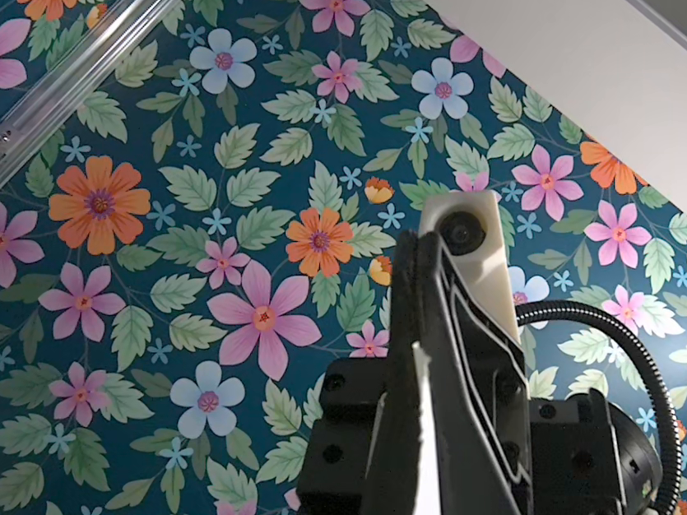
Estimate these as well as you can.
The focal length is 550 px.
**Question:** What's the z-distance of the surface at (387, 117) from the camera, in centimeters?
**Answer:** 77.9 centimeters

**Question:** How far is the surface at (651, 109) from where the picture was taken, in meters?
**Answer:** 0.820 meters

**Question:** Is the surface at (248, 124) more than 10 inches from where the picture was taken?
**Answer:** Yes

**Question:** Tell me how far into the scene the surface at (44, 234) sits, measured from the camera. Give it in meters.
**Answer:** 0.735 meters

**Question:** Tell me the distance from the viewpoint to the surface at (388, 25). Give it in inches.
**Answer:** 31.7 inches

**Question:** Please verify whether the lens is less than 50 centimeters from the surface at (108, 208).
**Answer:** No

